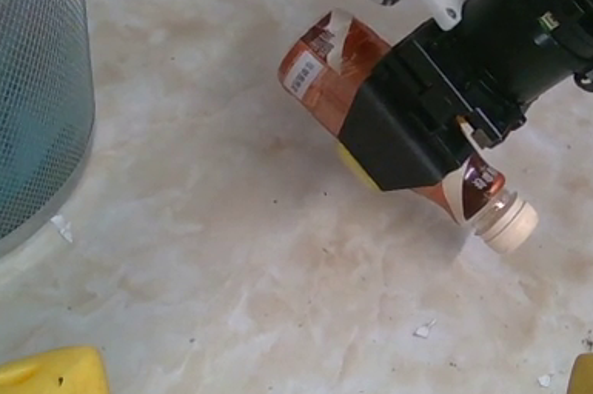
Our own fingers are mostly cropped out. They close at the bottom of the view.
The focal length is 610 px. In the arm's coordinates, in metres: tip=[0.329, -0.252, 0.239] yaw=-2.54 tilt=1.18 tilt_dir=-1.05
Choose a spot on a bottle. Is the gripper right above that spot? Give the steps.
Bottle: pixel (324, 70)
Spot straight below the gripper: below the image
Gap right in the image ≈ 0.015 m
Gap up in the image ≈ 0.216 m
Image right, in the arm's axes = (cos(yaw), sin(yaw)) = (cos(-2.54), sin(-2.54)) = (-0.824, -0.566)
Image up, in the arm's axes = (-sin(yaw), cos(yaw)) = (0.566, -0.824)
Move = gap right * image right + gap up * image up = 0.015 * (-0.824, -0.566) + 0.216 * (0.566, -0.824) = (0.110, -0.186) m
New position = tip + move = (0.329, -0.252) + (0.110, -0.186) = (0.439, -0.438) m
Distance to move = sqrt(0.110^2 + (-0.186)^2) = 0.216 m
Lined up (within 0.02 m)? 0.216 >= 0.02, so no
